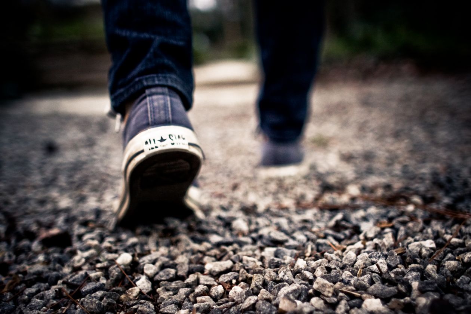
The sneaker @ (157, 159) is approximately 9.2 centimeters in width.
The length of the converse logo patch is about 4.9 centimeters.
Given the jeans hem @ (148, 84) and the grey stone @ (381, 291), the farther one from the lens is the jeans hem.
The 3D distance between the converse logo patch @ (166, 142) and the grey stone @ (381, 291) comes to 26.6 centimeters.
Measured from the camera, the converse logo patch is 36.9 centimeters away.
